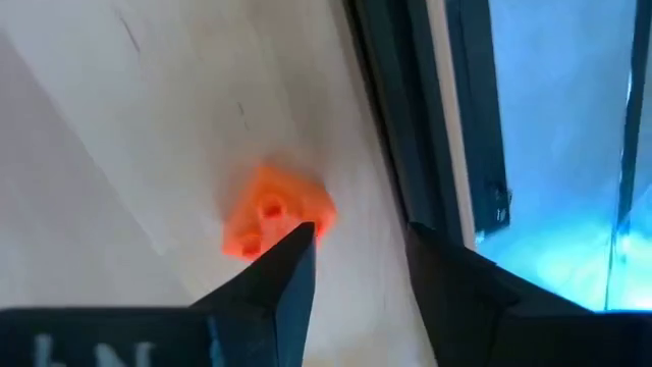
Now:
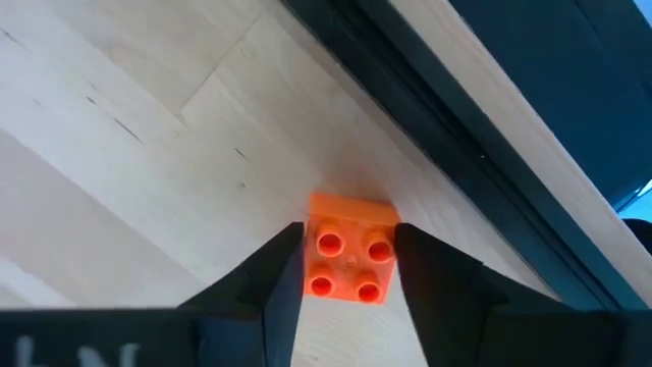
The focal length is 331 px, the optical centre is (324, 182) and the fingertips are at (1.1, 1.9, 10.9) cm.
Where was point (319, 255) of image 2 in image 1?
[258, 217]
